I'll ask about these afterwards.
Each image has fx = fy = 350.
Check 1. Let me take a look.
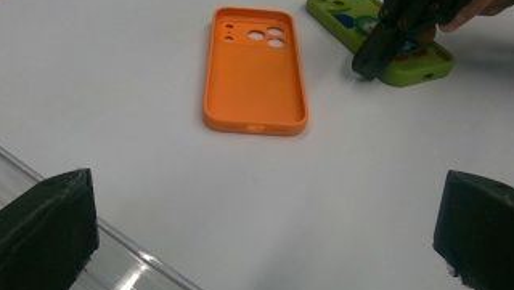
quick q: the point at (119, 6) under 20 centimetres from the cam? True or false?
False.
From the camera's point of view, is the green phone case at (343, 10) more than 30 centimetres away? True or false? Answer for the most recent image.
True.
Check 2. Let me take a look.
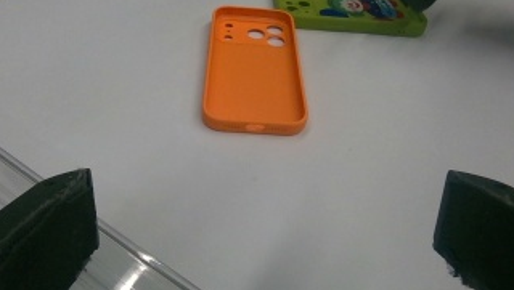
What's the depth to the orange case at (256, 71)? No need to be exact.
About 29 centimetres.
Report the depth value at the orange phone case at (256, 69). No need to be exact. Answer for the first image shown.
About 29 centimetres.
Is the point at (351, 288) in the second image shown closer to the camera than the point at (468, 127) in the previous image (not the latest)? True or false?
True.
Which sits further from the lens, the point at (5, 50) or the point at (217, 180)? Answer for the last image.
The point at (5, 50).
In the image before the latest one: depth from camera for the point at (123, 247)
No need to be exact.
About 18 centimetres.
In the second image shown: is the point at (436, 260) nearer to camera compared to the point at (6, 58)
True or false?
True.
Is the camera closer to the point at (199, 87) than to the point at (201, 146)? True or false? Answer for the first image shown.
False.
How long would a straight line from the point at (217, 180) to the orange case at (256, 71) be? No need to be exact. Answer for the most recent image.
About 11 centimetres.
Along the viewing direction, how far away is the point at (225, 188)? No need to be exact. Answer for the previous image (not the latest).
About 21 centimetres.
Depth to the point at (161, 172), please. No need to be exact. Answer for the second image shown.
About 21 centimetres.
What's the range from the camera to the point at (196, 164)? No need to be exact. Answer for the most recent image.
About 22 centimetres.
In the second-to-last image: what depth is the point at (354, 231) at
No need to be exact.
About 20 centimetres.
